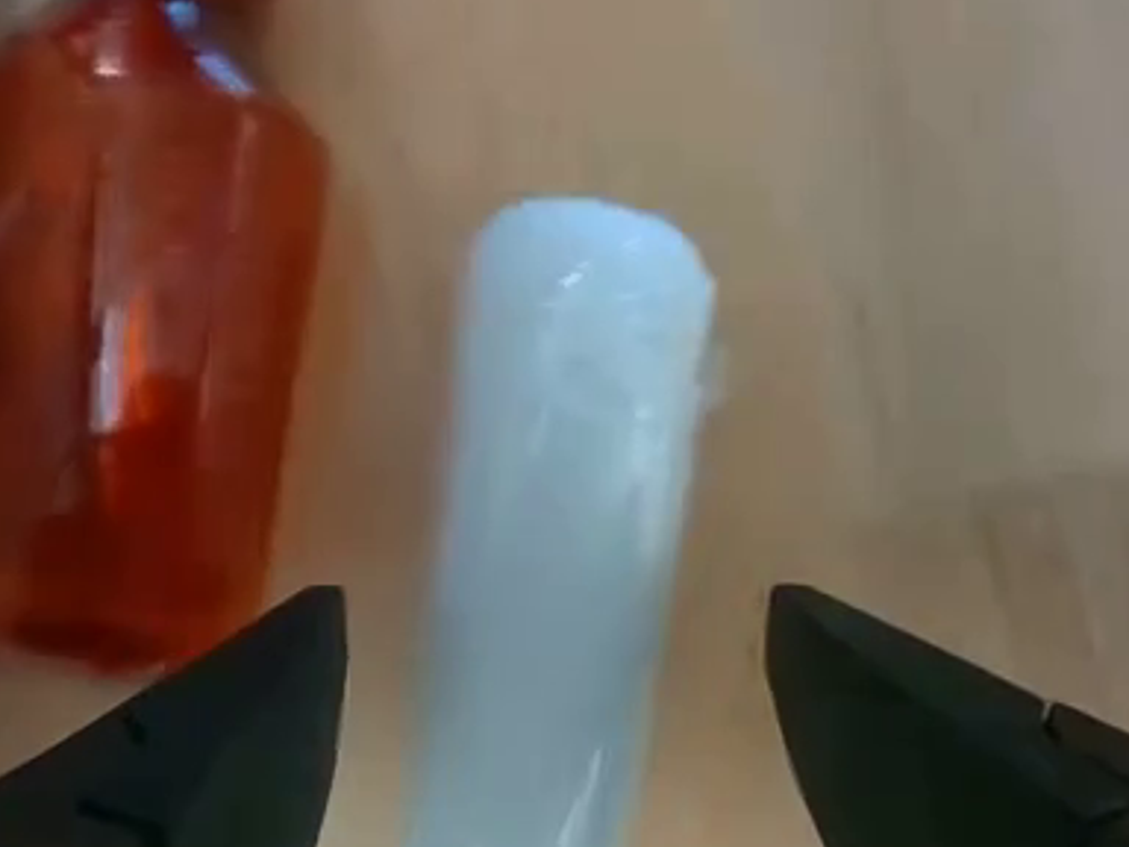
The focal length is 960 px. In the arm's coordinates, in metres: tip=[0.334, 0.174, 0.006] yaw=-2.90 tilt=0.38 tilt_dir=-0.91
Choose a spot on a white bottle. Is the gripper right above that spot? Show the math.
White bottle: at (554, 539)
Spot straight below the gripper: (585, 643)
Offset right in the image: about -0.003 m
Offset up in the image: about 0.012 m
Image right, in the arm's axes = (cos(yaw), sin(yaw)) = (cos(-2.90), sin(-2.90)) = (-0.971, -0.239)
Image up, in the arm's axes = (-sin(yaw), cos(yaw)) = (0.239, -0.971)
Move = offset right * image right + offset up * image up = -0.003 * (-0.971, -0.239) + 0.012 * (0.239, -0.971) = (0.006, -0.011) m
New position = tip + move = (0.334, 0.174) + (0.006, -0.011) = (0.340, 0.163) m
Length of the move = sqrt(0.006^2 + (-0.011)^2) = 0.013 m
Lined up (within 0.02 m)? 0.013 < 0.02, so yes
